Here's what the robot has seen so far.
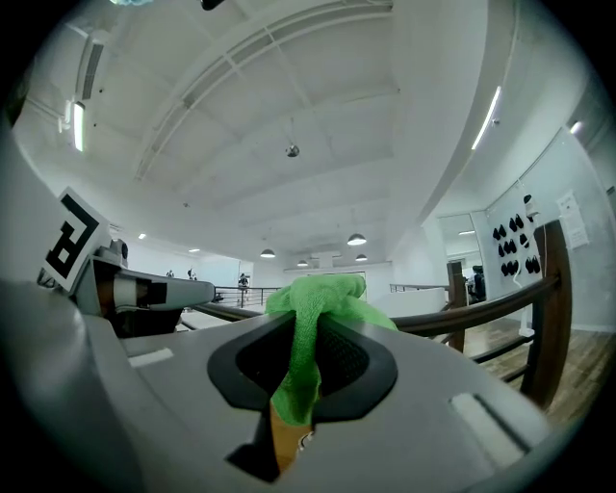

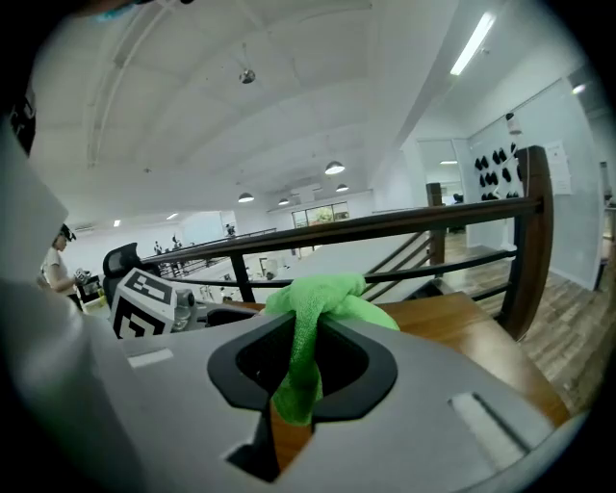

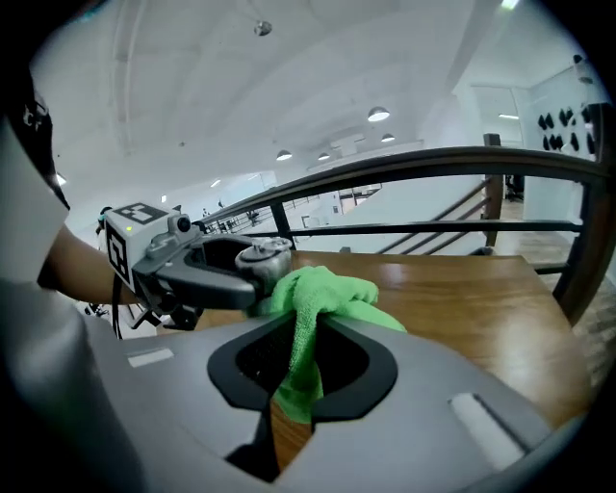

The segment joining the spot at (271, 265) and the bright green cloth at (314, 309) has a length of 0.05 meters.
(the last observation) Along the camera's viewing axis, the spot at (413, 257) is 0.37 meters out.
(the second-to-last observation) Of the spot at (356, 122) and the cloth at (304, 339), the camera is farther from the spot at (356, 122).
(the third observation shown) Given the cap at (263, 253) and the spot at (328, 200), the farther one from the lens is the spot at (328, 200).
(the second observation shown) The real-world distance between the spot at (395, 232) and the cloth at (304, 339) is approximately 0.48 meters.
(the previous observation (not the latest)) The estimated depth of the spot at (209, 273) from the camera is 4.61 meters.
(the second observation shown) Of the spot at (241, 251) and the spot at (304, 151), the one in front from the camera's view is the spot at (241, 251).
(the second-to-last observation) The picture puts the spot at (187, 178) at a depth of 3.66 meters.
